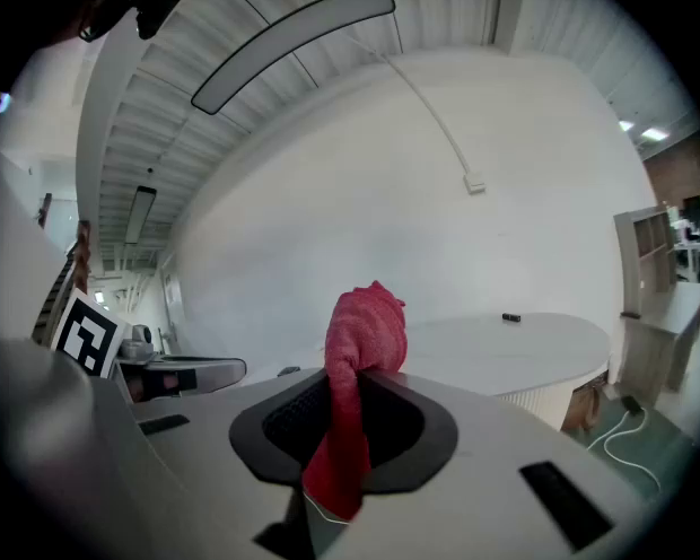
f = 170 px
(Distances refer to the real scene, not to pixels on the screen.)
distance from pixel x=367, y=317 to pixel x=346, y=220 is roughly 32.0 in
The depth of pixel x=409, y=262 exceeds that of pixel x=367, y=317 by 25.5 in.
Looking through the camera, pixel x=442, y=141 is about 25.1 in away.
